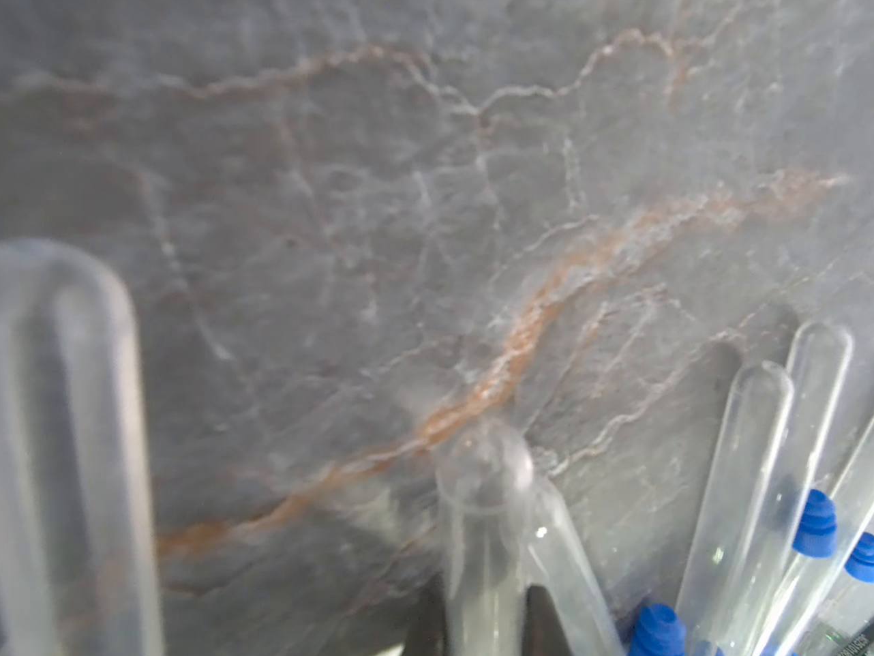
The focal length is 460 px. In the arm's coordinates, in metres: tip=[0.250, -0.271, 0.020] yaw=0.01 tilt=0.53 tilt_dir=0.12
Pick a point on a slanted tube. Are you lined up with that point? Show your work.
Slanted tube: pixel (59, 555)
Where the gripper would land: (469, 613)
Gap right in the picture ≈ -0.056 m
Gap up in the picture ≈ 0.041 m
Picture right, in the arm's axes = (cos(yaw), sin(yaw)) = (cos(0.01), sin(0.01)) = (1.000, 0.010)
Picture up, in the arm's axes = (-sin(yaw), cos(yaw)) = (-0.010, 1.000)
Move = gap right * picture right + gap up * picture up = -0.056 * (1.000, 0.010) + 0.041 * (-0.010, 1.000) = (-0.056, 0.040) m
Target = tip + move = (0.250, -0.271) + (-0.056, 0.040) = (0.194, -0.231) m
Length of the move = sqrt((-0.056)^2 + 0.040^2) = 0.069 m
Lined up (within 0.02 m)? 0.069 >= 0.02, so no
